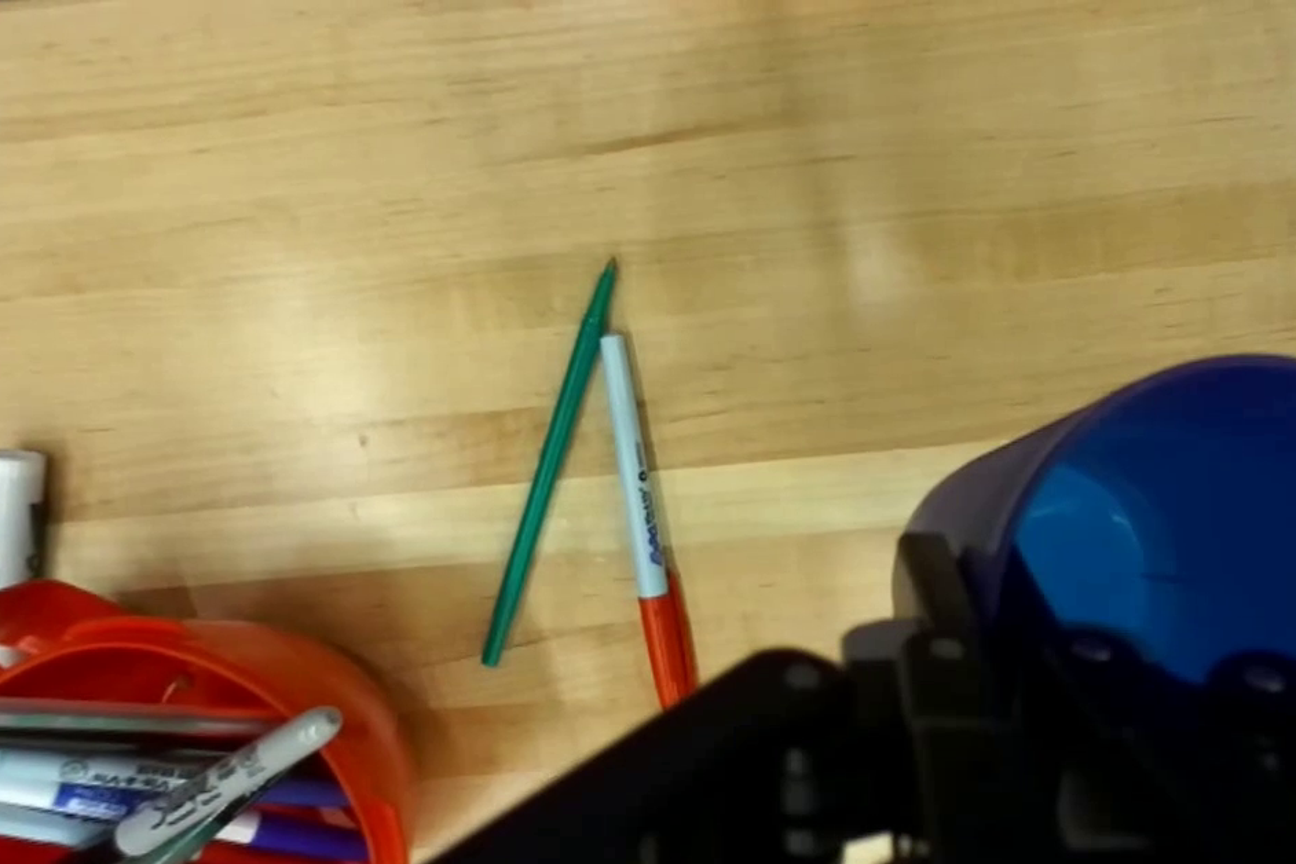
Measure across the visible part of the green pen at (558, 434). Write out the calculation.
True size ≈ 14.8 cm
Edge pixels: (486, 665), (614, 260)
Size in pixels = √((614 − 486)² + (665 − 260)²) = 425 px
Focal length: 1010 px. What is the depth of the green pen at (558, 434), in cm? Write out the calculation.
Depth = focal length × true size / size in pixels = 1010 × 14.8 / 425 = 35.2 cm
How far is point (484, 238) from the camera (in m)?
0.34
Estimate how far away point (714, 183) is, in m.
0.34
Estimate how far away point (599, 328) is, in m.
0.34
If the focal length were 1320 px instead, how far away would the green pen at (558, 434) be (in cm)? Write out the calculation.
Depth = focal length × true size / size in pixels = 1320 × 14.8 / 425 = 46.0 cm
